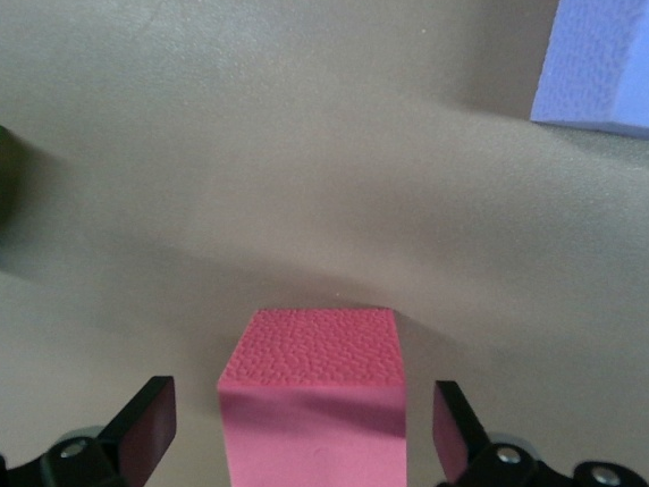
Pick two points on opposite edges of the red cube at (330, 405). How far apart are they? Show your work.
True size ≈ 5.9 cm
Endpoints: (220, 405), (405, 405)
Size in the image = 405 - 220 = 185 px
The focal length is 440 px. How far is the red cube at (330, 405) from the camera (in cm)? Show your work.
Distance from the camera = focal length · true size / size in the image = 440 · 5.9 / 185 = 14.0 cm
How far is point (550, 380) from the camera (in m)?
0.197
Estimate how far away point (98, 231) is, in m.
0.193
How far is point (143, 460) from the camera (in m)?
0.127
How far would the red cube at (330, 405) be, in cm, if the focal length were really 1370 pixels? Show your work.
Distance from the camera = focal length · true size / size in the image = 1370 · 5.9 / 185 = 43.7 cm
